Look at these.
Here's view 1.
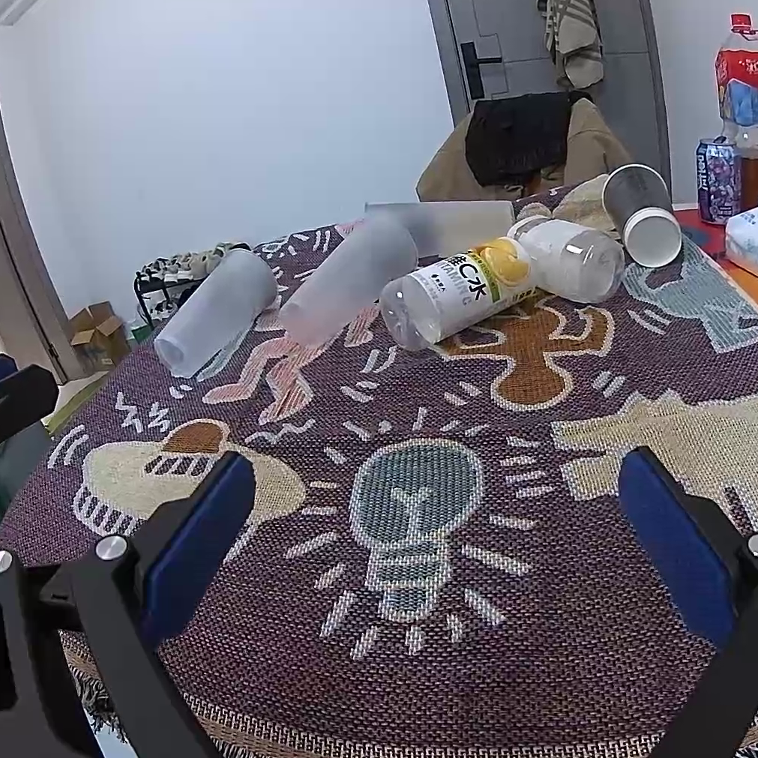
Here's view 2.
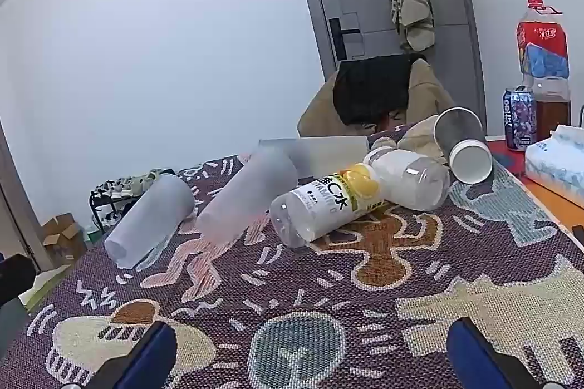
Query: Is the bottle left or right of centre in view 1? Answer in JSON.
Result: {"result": "right"}
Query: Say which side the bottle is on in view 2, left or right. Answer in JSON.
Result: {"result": "right"}
